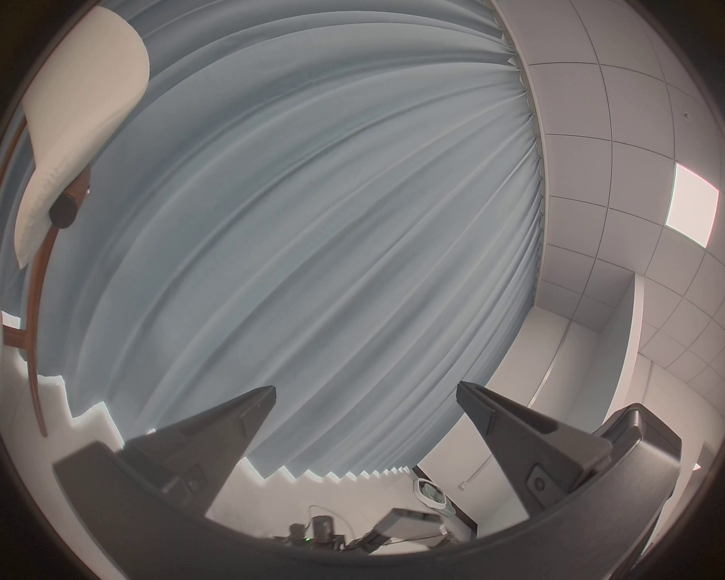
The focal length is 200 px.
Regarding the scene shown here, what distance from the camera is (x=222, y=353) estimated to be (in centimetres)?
43.4

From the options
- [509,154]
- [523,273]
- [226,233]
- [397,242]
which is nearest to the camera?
[226,233]

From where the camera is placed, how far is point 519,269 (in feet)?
4.494

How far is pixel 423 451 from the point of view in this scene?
1.743 m

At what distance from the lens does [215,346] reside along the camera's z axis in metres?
0.424

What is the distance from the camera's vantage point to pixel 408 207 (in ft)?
1.835

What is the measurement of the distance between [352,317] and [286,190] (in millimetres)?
394

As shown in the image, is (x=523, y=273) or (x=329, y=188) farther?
(x=523, y=273)

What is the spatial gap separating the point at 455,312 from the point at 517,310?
145.2 cm

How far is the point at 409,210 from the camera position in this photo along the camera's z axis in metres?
0.559

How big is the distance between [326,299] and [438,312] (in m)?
0.514

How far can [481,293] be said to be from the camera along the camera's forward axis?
102.1cm

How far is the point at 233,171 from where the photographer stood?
282 millimetres

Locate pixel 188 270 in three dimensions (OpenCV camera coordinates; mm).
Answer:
(-373, -43, 331)

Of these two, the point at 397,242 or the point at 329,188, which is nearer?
the point at 329,188

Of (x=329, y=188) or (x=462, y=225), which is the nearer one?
(x=329, y=188)

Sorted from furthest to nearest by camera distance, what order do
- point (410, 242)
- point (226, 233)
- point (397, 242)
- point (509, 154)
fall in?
point (509, 154) → point (410, 242) → point (397, 242) → point (226, 233)

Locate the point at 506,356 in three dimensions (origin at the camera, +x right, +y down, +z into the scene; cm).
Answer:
(197.4, 90.6, 224.2)

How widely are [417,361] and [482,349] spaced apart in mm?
922

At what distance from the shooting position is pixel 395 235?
0.541 m

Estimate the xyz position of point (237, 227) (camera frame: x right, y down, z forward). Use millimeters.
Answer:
(-266, -133, 360)

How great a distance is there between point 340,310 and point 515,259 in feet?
4.594

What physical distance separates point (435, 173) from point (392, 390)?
924 mm
